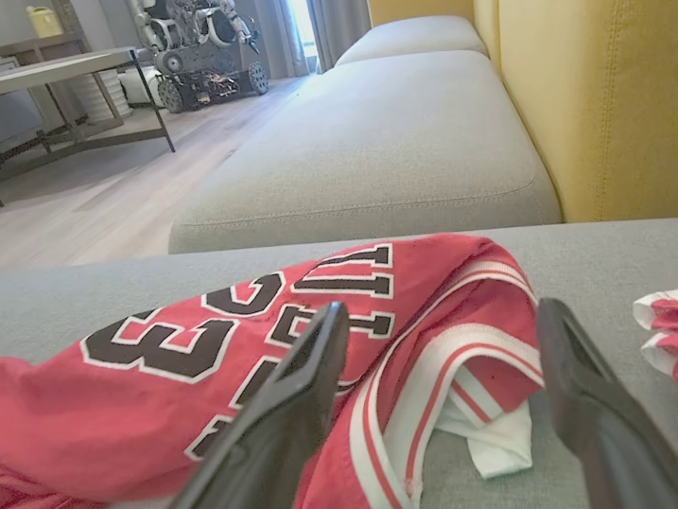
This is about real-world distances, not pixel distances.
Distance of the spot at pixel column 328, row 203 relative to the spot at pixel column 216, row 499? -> 0.59m.
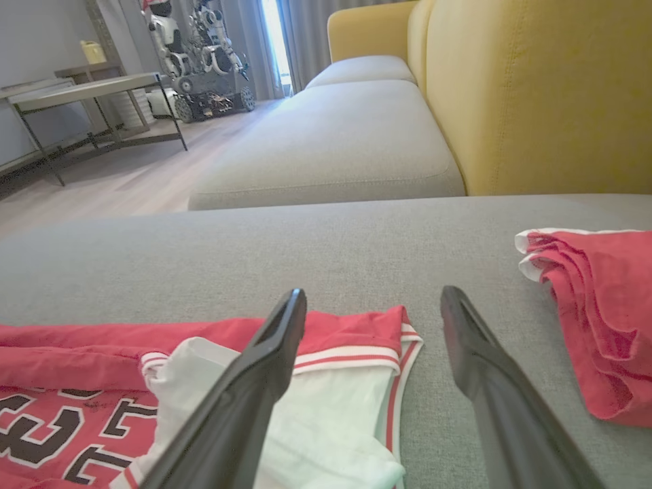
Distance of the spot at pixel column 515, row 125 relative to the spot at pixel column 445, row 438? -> 0.48m.
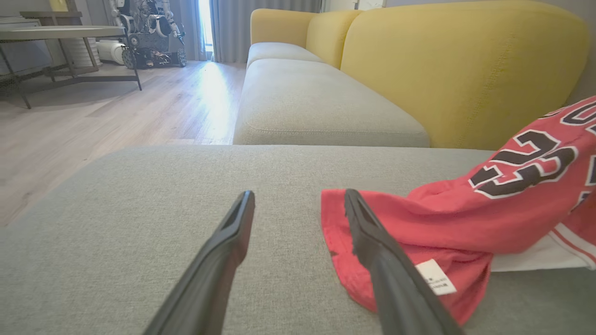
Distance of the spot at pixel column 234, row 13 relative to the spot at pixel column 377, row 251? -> 3.81m.
